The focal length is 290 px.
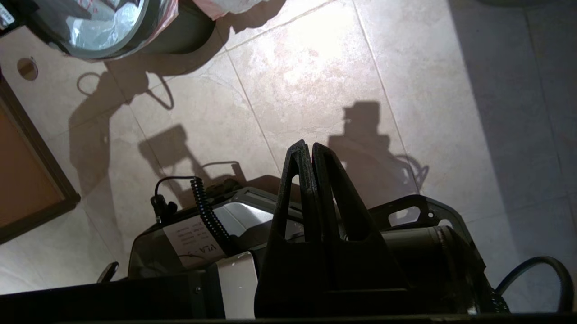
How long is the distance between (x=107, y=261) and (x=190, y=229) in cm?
57.7

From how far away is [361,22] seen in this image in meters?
0.64

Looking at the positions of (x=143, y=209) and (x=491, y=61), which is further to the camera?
(x=143, y=209)

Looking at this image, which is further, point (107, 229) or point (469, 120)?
point (107, 229)

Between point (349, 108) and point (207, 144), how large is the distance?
1.219ft

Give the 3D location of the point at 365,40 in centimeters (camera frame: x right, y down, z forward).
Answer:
(16.8, -27.3, 64.5)

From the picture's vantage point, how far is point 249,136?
742 mm

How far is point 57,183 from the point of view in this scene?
828mm

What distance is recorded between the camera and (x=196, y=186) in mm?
515

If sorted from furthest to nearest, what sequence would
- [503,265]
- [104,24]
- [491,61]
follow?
1. [503,265]
2. [491,61]
3. [104,24]

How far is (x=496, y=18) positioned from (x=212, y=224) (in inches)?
27.68

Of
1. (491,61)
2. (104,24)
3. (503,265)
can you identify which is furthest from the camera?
(503,265)

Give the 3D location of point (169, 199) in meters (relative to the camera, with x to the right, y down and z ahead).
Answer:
(-0.341, 0.102, 0.827)

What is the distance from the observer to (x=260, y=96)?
711 mm

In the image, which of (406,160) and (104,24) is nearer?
(104,24)

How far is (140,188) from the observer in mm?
830

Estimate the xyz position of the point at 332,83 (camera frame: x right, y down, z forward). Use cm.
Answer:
(9.9, -18.4, 68.0)

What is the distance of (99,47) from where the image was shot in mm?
451

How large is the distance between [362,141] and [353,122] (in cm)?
5.2

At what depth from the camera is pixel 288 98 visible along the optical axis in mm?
703

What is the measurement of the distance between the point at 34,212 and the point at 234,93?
1.977 ft

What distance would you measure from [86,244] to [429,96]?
42.17 inches

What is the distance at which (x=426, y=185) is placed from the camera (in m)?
0.71
